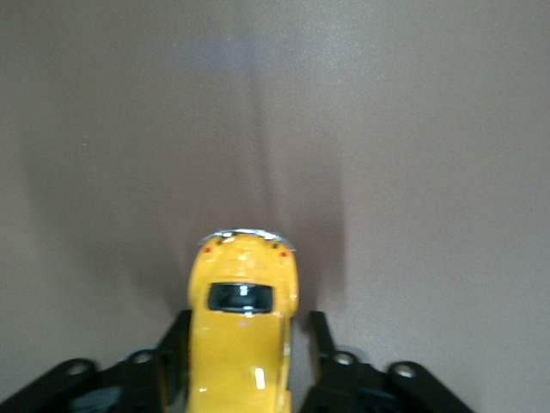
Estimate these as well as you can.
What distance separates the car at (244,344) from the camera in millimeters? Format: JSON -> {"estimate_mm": 119}
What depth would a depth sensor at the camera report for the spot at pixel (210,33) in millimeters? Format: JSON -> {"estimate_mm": 145}
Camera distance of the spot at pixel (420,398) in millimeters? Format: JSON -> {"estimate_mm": 93}
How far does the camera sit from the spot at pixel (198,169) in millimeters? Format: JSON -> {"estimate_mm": 151}
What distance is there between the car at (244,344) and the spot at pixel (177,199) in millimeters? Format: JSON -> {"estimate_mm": 71}
